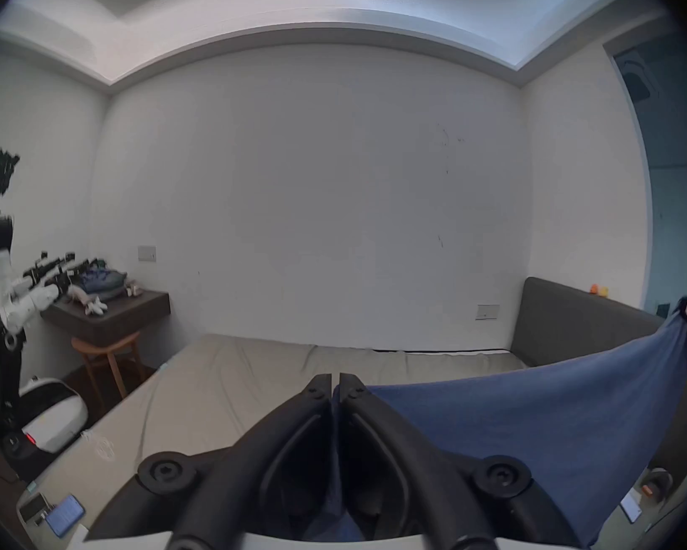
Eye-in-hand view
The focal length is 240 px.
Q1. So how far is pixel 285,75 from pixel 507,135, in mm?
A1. 1416mm.

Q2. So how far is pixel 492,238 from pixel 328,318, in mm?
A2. 1064mm.

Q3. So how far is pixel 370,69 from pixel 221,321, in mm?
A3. 1751mm.

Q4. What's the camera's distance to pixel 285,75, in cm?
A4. 105.1cm.

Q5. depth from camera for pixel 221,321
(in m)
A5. 1.285m.

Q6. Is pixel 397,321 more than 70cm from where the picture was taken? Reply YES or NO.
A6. YES.

